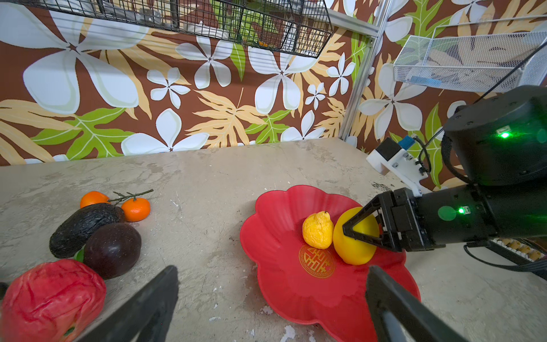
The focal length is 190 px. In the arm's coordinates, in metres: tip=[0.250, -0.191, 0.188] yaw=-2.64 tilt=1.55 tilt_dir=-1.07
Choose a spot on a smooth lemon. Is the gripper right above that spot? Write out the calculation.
Smooth lemon: pixel (355, 248)
Spot straight below the gripper: below the picture
Offset right in the picture ~ 0.150 m
Offset up in the picture ~ 0.142 m
Picture right, in the arm's axes = (cos(yaw), sin(yaw)) = (cos(-2.64), sin(-2.64)) = (-0.877, -0.481)
Picture up, in the arm's axes = (-sin(yaw), cos(yaw)) = (0.481, -0.877)
Move = offset right * picture right + offset up * picture up = 0.150 * (-0.877, -0.481) + 0.142 * (0.481, -0.877) = (-0.063, -0.197) m
New position = tip + move = (0.250, -0.191) + (-0.063, -0.197) = (0.187, -0.388) m
Length of the move = sqrt((-0.063)**2 + (-0.197)**2) = 0.207 m
Lined up (within 0.02 m)? 0.207 >= 0.02, so no
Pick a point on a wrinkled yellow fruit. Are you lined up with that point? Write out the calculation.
Wrinkled yellow fruit: pixel (318, 229)
Spot straight below the gripper: below the picture
Offset right in the picture ~ 0.102 m
Offset up in the picture ~ 0.178 m
Picture right, in the arm's axes = (cos(yaw), sin(yaw)) = (cos(-2.64), sin(-2.64)) = (-0.877, -0.481)
Picture up, in the arm's axes = (-sin(yaw), cos(yaw)) = (0.481, -0.877)
Move = offset right * picture right + offset up * picture up = 0.102 * (-0.877, -0.481) + 0.178 * (0.481, -0.877) = (-0.004, -0.205) m
New position = tip + move = (0.250, -0.191) + (-0.004, -0.205) = (0.246, -0.396) m
Length of the move = sqrt((-0.004)**2 + (-0.205)**2) = 0.205 m
Lined up (within 0.02 m)? 0.205 >= 0.02, so no
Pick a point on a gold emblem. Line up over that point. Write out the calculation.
Gold emblem: pixel (316, 260)
Spot straight below the gripper: below the picture
Offset right in the picture ~ 0.105 m
Offset up in the picture ~ 0.154 m
Picture right, in the arm's axes = (cos(yaw), sin(yaw)) = (cos(-2.64), sin(-2.64)) = (-0.877, -0.481)
Picture up, in the arm's axes = (-sin(yaw), cos(yaw)) = (0.481, -0.877)
Move = offset right * picture right + offset up * picture up = 0.105 * (-0.877, -0.481) + 0.154 * (0.481, -0.877) = (-0.018, -0.186) m
New position = tip + move = (0.250, -0.191) + (-0.018, -0.186) = (0.232, -0.377) m
Length of the move = sqrt((-0.018)**2 + (-0.186)**2) = 0.187 m
Lined up to begin with (within 0.02 m)? 0.187 >= 0.02, so no
